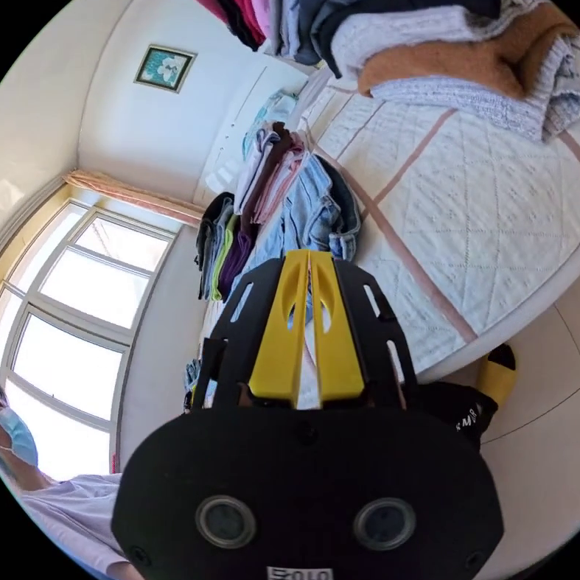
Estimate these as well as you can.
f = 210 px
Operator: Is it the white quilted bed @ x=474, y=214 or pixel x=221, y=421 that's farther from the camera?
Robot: The white quilted bed @ x=474, y=214.
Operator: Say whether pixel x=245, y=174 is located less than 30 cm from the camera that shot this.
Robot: No.
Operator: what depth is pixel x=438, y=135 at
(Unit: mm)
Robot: 148 mm.
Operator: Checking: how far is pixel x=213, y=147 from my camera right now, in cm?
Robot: 190.2 cm.
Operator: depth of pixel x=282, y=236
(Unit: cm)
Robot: 39.8 cm.
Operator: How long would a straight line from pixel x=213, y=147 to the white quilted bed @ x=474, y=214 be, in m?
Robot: 2.548 m.
